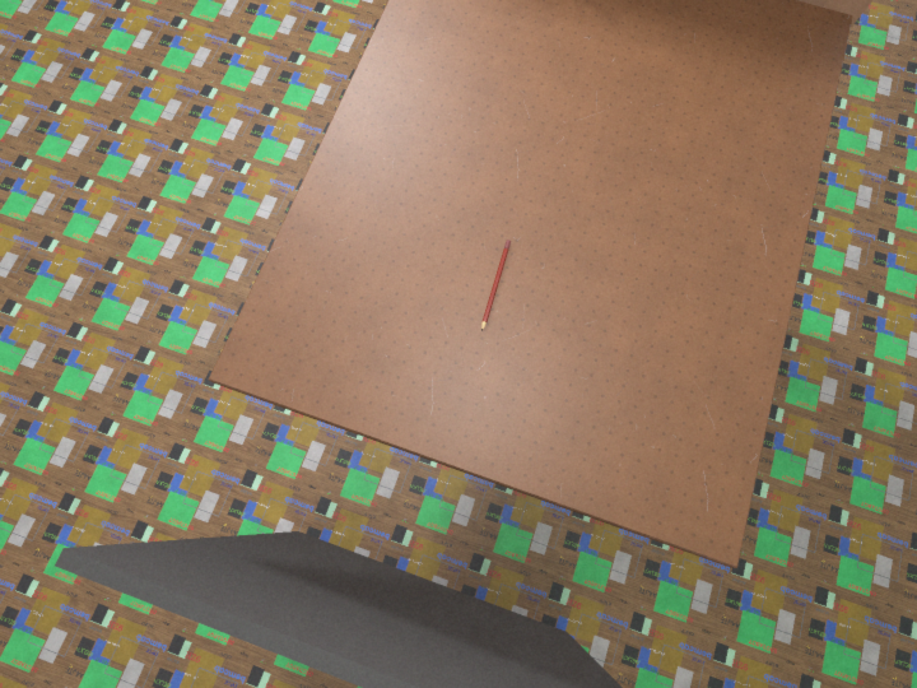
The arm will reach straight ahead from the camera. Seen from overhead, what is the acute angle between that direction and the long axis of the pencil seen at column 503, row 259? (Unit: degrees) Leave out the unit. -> 15
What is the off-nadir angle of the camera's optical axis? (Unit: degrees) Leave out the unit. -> 16
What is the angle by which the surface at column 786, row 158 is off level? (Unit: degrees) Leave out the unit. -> 0
